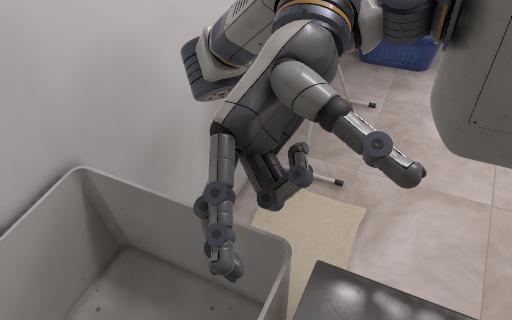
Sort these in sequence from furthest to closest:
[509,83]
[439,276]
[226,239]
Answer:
[439,276]
[509,83]
[226,239]

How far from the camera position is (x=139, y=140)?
1.103 m

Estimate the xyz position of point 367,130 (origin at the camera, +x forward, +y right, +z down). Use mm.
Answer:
(219, 65, -17)

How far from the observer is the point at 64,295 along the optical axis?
3.075ft

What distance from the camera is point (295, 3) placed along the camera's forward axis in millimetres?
267

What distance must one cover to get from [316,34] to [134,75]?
0.856 metres

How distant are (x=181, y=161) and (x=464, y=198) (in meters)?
1.288

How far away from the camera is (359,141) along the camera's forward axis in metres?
0.217

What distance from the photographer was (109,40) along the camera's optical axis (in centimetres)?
90.9

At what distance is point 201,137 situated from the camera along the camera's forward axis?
1.415 meters

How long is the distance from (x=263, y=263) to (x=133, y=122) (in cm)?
55.5

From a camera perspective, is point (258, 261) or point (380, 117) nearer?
point (258, 261)

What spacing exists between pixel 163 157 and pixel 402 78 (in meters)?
1.739

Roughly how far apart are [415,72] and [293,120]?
7.801 ft

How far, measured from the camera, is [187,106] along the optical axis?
1.279 metres

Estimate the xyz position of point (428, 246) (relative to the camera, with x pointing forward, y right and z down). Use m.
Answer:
(1.579, 0.723, 0.363)

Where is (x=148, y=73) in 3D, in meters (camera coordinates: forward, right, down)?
(1.063, -0.303, -0.244)

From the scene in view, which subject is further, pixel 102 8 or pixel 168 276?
pixel 168 276

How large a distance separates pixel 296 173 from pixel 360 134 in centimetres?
5.6

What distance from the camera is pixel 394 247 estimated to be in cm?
159.2

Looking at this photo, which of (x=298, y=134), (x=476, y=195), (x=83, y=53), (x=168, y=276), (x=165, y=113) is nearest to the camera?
(x=83, y=53)

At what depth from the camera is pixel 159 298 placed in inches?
38.10

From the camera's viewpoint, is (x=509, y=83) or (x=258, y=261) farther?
(x=258, y=261)
